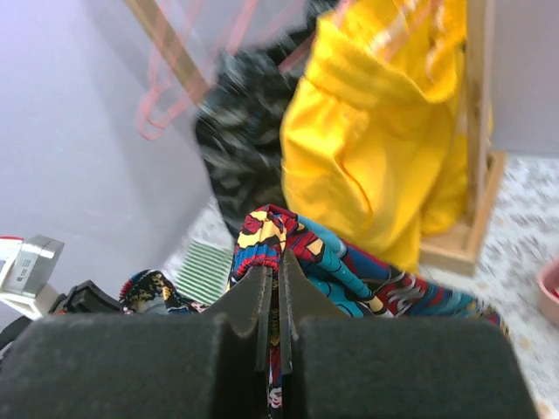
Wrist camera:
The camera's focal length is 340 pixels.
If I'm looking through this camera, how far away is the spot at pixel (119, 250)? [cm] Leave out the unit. 79.9
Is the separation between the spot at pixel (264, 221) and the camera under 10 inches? yep
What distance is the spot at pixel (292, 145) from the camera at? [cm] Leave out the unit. 31.3
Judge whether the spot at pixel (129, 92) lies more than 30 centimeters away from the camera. yep
